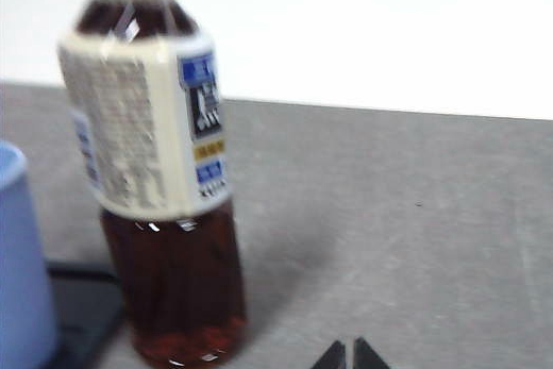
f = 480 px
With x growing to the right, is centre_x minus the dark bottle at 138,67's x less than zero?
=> no
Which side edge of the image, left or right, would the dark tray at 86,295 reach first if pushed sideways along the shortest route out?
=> left
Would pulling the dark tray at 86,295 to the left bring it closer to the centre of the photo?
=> no
